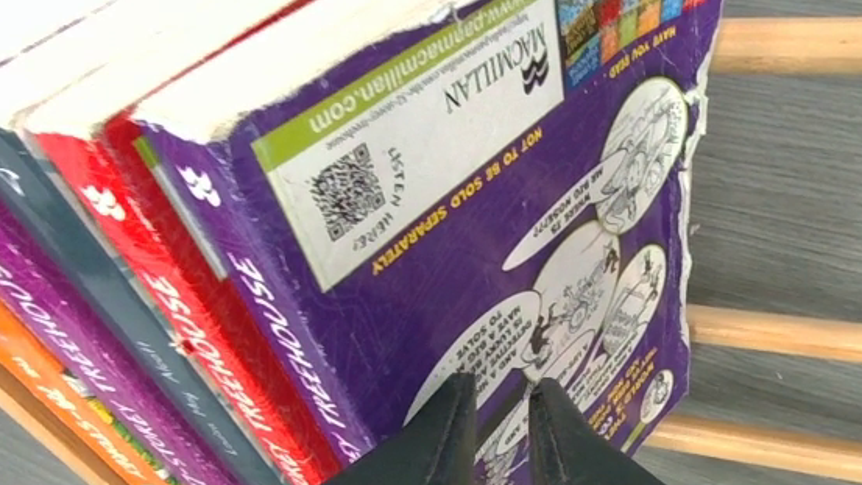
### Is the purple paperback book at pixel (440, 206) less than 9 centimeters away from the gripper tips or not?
Yes

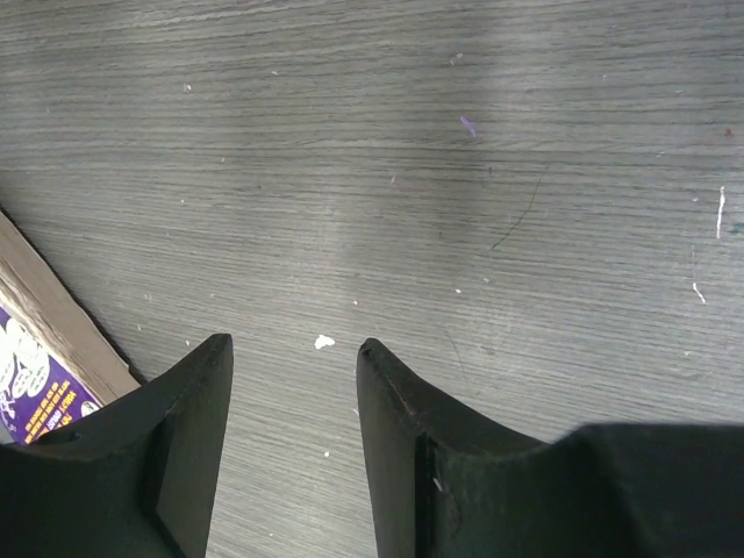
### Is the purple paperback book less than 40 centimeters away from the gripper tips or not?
Yes

